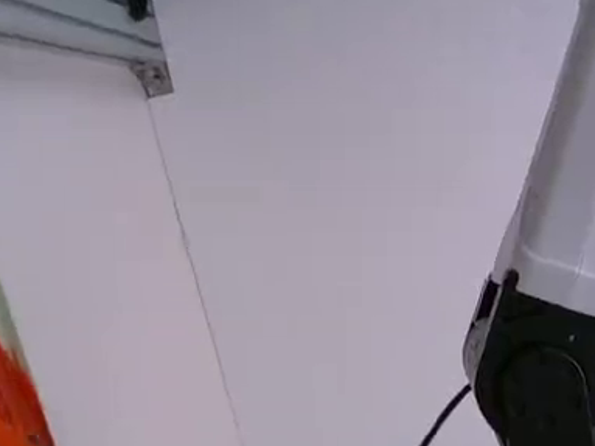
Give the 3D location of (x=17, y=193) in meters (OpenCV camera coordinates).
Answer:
(-0.222, -0.023, 0.501)

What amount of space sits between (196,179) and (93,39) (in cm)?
24.6

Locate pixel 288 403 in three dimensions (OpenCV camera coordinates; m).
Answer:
(-0.013, 0.258, 0.868)

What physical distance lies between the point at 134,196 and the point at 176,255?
11.4 cm

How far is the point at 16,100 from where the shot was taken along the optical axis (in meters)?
0.53

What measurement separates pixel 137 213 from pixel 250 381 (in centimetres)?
30.6

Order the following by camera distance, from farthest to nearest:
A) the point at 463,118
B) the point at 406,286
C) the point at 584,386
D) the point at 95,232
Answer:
the point at 406,286
the point at 463,118
the point at 95,232
the point at 584,386

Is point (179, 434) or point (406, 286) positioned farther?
point (406, 286)

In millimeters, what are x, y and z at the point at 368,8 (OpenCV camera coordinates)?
(89, -265, 759)

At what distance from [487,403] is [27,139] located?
436 mm

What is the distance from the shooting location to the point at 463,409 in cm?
84.4

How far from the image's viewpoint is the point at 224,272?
0.84 meters

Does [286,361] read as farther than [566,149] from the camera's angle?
Yes

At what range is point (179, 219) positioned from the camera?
0.83 metres

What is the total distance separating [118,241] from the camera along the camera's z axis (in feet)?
2.14

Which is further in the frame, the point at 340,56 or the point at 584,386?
the point at 340,56

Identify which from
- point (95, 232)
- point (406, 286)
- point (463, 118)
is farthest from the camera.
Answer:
point (406, 286)

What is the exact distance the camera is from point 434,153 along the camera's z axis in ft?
2.56

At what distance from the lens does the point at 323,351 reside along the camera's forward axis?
0.85 metres

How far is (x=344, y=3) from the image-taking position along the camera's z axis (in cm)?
76.1

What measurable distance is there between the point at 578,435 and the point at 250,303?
622 millimetres

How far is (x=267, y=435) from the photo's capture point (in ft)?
2.89

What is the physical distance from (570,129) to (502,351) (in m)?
0.10
